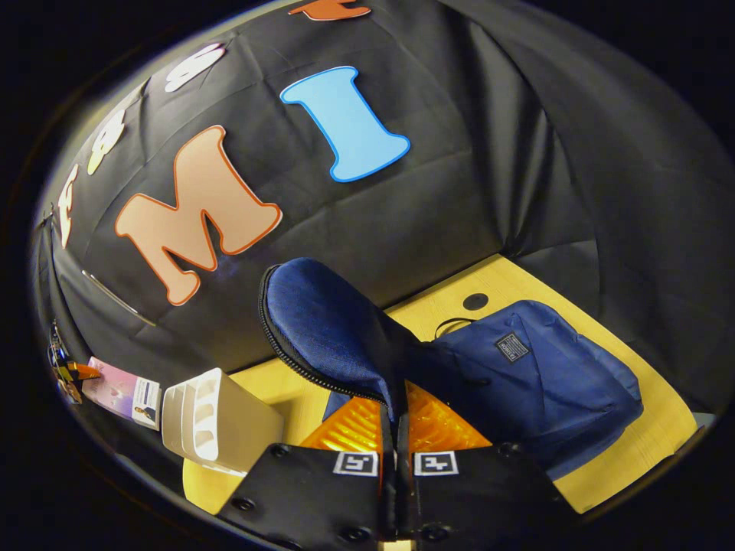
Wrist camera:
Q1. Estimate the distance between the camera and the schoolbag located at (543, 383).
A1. 20 centimetres.

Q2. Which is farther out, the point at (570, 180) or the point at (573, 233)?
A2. The point at (573, 233).

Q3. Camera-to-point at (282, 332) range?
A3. 10 centimetres.

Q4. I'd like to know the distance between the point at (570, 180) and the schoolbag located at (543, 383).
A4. 53 centimetres.

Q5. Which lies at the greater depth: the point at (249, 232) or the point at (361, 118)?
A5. The point at (249, 232).

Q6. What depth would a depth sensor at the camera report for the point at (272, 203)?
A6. 40 centimetres.

